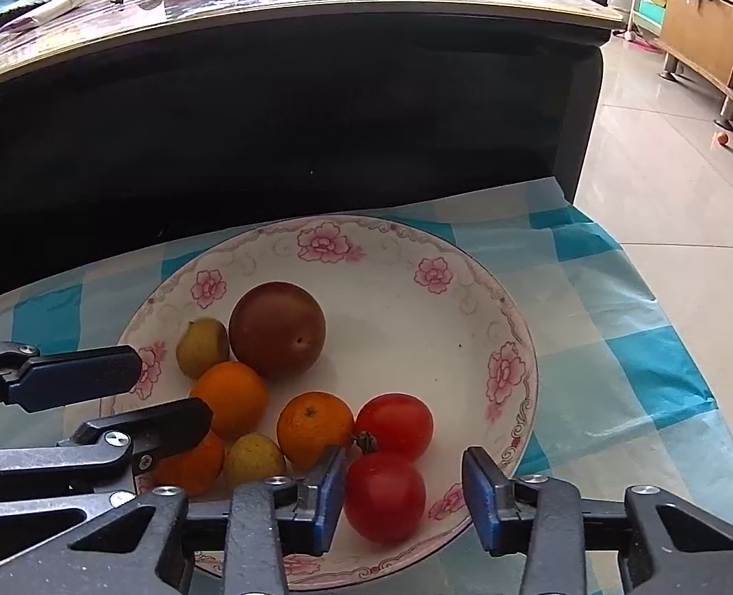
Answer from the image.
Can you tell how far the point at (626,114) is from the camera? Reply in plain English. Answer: About 115.8 cm from the camera.
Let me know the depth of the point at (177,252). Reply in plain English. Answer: I'd say 28.9 cm.
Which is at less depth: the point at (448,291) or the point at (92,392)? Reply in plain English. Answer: The point at (92,392) is the nearer one.
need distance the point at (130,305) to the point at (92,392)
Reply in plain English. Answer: Roughly 11.5 cm in a straight line.
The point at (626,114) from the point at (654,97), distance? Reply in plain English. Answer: Somewhere around 24.1 cm.
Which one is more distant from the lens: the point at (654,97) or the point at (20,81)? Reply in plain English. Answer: The point at (654,97) lies farther out.
